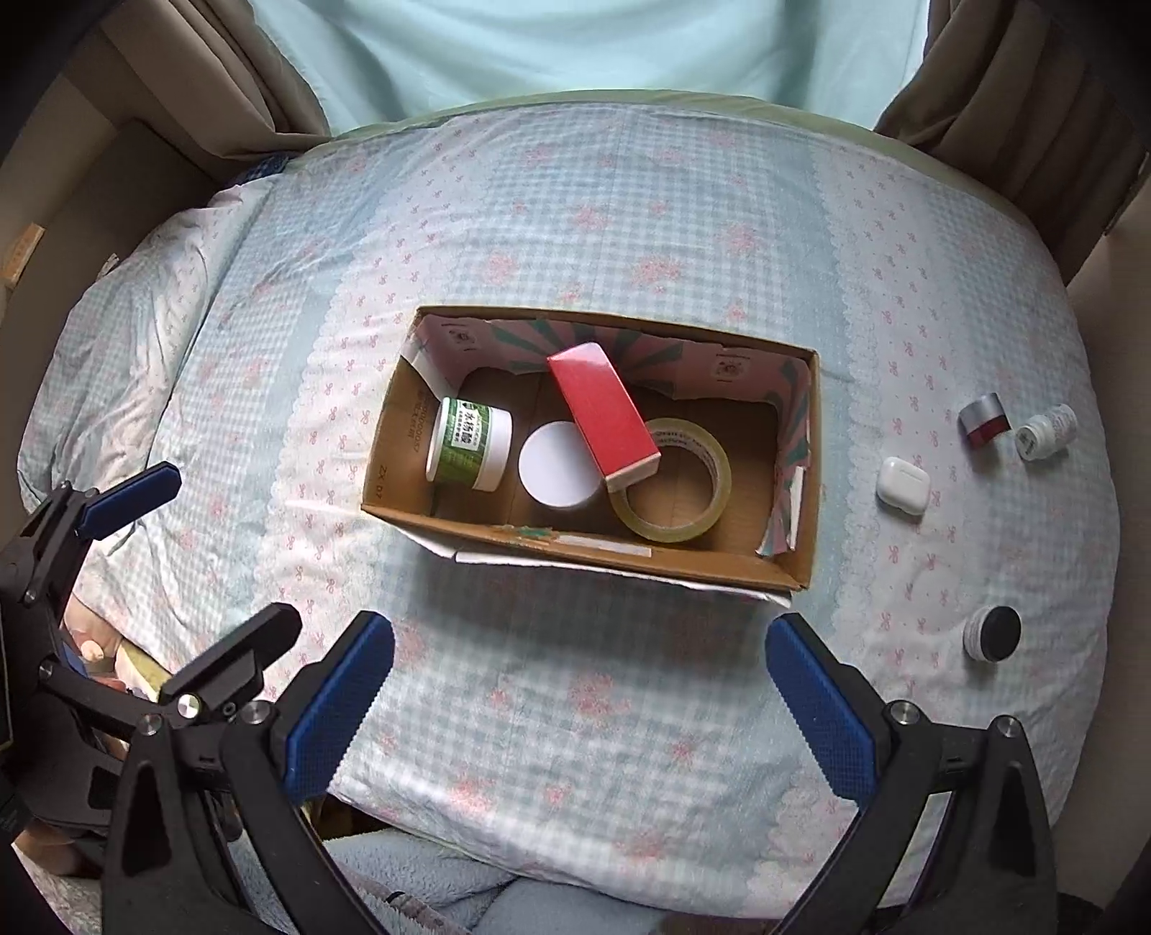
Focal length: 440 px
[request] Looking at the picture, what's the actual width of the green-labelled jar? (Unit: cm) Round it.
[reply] Around 6 cm.
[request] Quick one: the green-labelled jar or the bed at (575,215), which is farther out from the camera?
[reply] The bed.
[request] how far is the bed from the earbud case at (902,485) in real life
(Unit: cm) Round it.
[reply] Around 44 cm.
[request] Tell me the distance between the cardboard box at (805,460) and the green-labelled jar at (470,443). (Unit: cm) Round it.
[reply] Around 24 cm.
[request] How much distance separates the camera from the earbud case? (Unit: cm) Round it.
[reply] Around 31 cm.
